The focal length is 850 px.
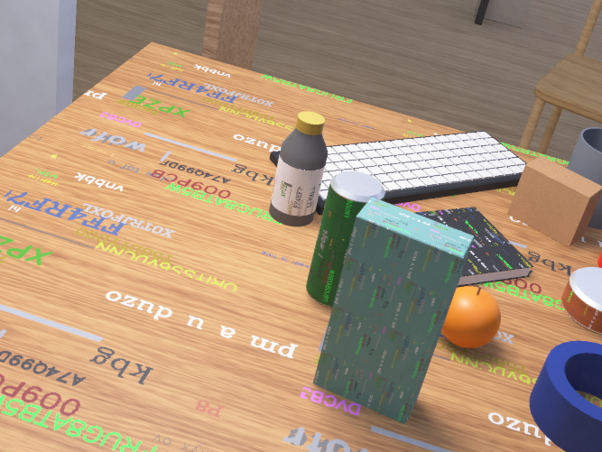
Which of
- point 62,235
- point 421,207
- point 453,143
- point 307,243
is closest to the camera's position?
point 62,235

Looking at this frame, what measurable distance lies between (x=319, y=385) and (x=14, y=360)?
0.852 ft

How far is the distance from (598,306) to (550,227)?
0.18m

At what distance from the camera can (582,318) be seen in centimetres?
90.0

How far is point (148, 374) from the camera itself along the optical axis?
735mm

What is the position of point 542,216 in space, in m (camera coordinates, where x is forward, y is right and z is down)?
(1.049, 0.299, -0.011)

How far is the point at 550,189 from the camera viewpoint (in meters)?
1.03

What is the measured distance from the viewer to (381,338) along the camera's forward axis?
707 millimetres

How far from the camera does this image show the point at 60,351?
73.9 centimetres

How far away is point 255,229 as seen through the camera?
94.9cm

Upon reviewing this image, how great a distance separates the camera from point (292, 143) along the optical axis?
3.030 feet

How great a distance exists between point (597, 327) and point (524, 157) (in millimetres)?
396

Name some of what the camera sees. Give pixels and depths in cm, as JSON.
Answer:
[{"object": "bottle", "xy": [300, 172], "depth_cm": 92.9}, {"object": "box", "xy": [555, 200], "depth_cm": 103.1}, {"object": "keyboard", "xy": [425, 166], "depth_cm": 111.3}]

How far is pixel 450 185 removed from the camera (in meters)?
1.09

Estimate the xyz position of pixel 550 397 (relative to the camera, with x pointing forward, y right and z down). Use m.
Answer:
(0.750, 0.220, 0.151)

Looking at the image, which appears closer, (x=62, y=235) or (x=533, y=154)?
(x=62, y=235)

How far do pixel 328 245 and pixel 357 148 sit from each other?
32.9 centimetres

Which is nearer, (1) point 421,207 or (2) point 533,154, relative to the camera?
(1) point 421,207
